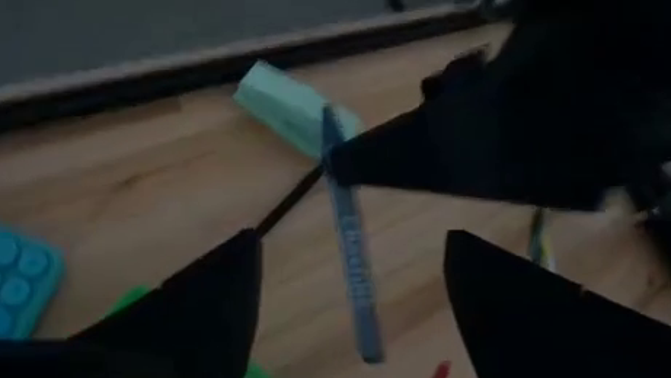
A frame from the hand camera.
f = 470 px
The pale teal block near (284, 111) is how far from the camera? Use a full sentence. The estimated depth of the pale teal block near (284, 111) from the camera is 16.3 in.
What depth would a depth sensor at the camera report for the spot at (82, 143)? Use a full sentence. The distance from the camera to the spot at (82, 143) comes out to 14.4 in.
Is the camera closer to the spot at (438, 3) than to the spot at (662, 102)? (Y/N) N
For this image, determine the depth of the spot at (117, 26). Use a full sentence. Relative to the camera, the spot at (117, 26) sits at a depth of 53.1 in.
